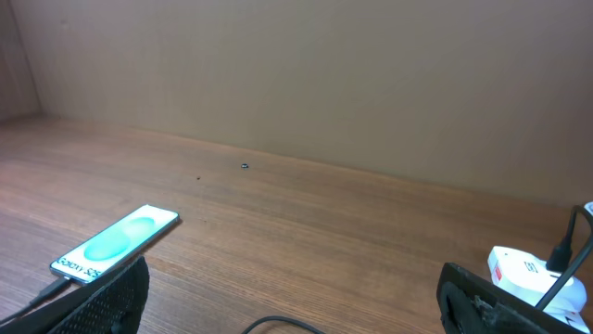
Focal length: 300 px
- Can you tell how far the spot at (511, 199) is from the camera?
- 54.0 cm
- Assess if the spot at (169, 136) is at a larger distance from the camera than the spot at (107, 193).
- yes
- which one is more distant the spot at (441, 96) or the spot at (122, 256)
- the spot at (441, 96)
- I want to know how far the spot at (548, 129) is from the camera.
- 48.9 cm
